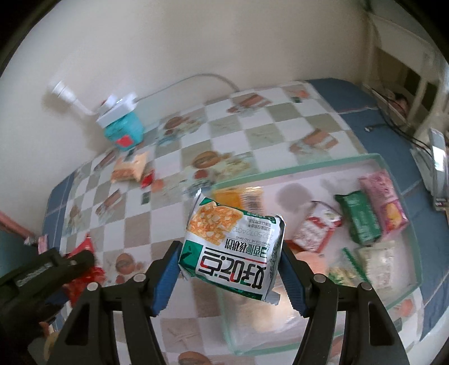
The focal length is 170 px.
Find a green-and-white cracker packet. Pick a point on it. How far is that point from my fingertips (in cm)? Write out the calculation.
Where the fingertips would meet: at (229, 245), depth ~ 12.9 cm
Green-and-white cracker packet: at (233, 247), depth ~ 9.9 cm
Forward = object depth - fingertip depth = 9.9 - 12.9 = -3.0 cm
Right of the fingertips ~ 0.2 cm
Down from the fingertips ~ -0.7 cm
Distance = sqrt(forward**2 + right**2 + down**2) = sqrt((-3.0)**2 + 0.2**2 + (-0.7)**2) = 3.1 cm
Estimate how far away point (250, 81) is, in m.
0.377
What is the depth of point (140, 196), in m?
0.307
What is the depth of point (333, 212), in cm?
19.0
